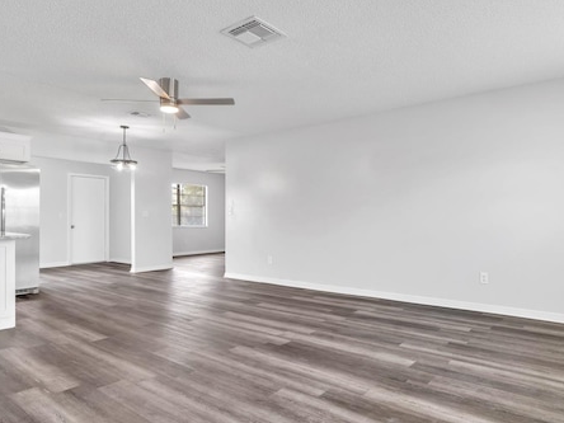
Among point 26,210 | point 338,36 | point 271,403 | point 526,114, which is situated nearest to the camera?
point 271,403

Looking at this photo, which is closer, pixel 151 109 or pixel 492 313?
pixel 492 313

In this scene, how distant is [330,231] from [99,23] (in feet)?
12.9

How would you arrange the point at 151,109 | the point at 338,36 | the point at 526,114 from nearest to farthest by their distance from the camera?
the point at 338,36, the point at 526,114, the point at 151,109

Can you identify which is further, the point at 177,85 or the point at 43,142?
the point at 43,142

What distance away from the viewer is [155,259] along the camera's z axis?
853 cm

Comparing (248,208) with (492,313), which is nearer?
(492,313)

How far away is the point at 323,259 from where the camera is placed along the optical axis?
234 inches

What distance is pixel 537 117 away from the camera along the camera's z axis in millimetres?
4029

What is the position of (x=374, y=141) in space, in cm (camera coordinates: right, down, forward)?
(132, -99, 538)

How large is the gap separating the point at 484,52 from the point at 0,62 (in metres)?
4.47

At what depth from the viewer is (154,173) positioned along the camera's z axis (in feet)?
28.0

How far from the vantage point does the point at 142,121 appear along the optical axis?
5.98 metres

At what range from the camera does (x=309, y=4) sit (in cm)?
269

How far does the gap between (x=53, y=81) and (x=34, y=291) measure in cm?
349

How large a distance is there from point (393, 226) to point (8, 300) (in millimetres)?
4523

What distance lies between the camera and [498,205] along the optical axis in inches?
168

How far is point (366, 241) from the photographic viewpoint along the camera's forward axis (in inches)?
213

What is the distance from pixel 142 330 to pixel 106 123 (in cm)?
360

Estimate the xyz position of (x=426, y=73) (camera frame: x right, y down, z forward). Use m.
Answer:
(1.49, -1.42, 3.86)

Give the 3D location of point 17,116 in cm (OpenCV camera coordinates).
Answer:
(-374, -135, 580)

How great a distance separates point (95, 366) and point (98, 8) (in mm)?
2625

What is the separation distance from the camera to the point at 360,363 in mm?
2935
